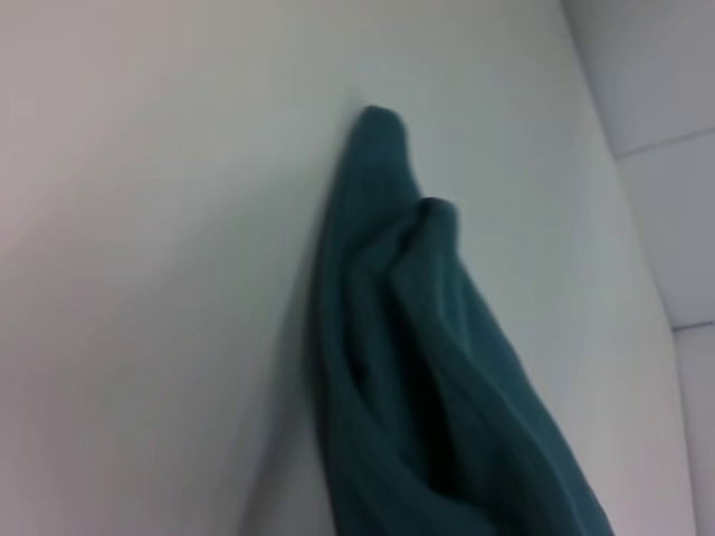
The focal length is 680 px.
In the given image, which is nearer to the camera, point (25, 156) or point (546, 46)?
point (25, 156)

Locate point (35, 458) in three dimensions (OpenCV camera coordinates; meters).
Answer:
(-0.061, 0.036, 0.133)

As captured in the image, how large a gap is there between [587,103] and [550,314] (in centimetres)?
44.8

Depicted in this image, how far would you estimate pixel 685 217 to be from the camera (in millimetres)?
999

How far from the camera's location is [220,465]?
0.177 meters

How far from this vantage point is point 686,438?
103.5cm

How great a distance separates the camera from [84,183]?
0.514ft

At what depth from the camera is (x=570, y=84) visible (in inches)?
30.03

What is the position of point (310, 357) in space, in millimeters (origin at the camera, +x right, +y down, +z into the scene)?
(-13, 28, 221)

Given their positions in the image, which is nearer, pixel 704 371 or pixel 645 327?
pixel 645 327

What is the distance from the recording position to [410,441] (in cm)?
23.2

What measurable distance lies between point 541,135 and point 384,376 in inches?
16.40

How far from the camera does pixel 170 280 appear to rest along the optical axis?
0.570ft

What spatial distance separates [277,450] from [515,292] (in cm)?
27.0

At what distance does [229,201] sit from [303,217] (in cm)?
3.9

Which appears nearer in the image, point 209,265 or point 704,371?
point 209,265

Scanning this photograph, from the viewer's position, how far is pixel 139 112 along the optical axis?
176 millimetres

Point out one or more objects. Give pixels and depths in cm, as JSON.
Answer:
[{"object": "shirt", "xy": [435, 369], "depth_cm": 23.4}]
